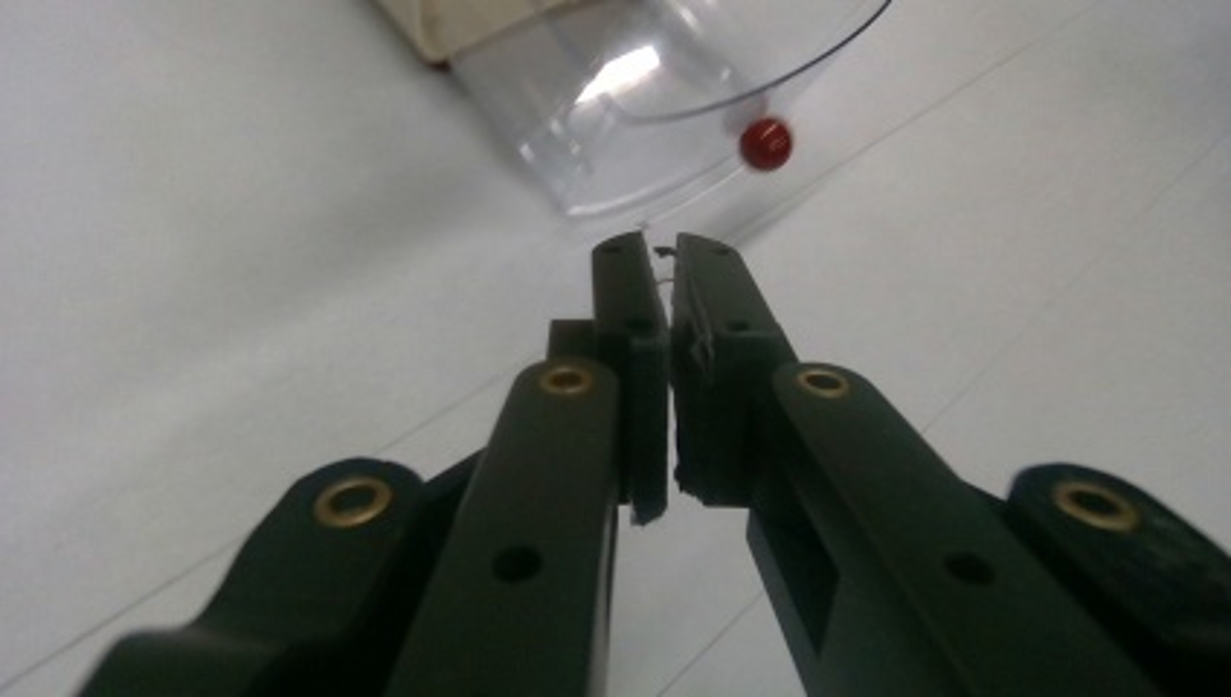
Tell me how wide the small red round knob is. [centimetres] Return JSON.

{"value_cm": 1.5}

What's the camera's distance to the small red round knob, in centimetres? Return JSON.

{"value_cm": 19.3}

